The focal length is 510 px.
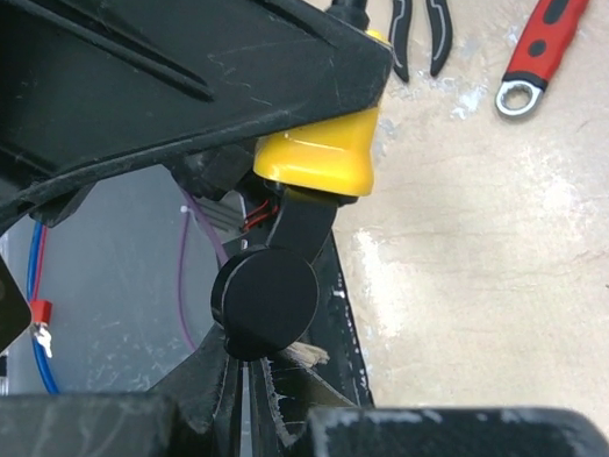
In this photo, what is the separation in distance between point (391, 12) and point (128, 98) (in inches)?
18.05

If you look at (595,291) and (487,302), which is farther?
(487,302)

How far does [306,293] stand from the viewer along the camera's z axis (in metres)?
0.108

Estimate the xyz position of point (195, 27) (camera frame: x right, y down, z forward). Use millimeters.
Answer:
(-21, -39, 97)

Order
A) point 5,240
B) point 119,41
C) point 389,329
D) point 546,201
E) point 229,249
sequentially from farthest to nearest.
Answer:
point 5,240, point 229,249, point 389,329, point 546,201, point 119,41

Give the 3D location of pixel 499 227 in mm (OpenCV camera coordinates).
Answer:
(151, -1, 412)

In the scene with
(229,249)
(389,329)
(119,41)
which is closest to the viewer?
(119,41)

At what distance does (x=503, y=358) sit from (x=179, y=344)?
0.311m

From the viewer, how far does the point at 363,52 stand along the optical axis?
0.101 metres

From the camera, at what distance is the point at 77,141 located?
0.104 metres

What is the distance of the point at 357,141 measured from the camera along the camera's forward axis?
0.370ft

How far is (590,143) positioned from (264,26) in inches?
14.59

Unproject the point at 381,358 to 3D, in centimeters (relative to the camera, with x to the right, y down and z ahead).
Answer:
(6.4, 10.9, 43.0)

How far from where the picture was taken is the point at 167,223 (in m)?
0.571

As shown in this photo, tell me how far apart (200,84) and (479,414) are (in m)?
0.085

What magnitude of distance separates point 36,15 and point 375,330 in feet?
1.268

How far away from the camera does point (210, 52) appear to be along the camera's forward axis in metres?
0.099

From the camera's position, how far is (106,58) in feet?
0.323

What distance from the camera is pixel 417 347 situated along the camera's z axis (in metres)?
0.419

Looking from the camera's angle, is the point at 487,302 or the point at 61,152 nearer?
the point at 61,152

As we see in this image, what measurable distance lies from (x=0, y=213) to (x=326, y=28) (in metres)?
0.076

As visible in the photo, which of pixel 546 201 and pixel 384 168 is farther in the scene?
pixel 384 168

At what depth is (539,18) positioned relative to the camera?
421 millimetres
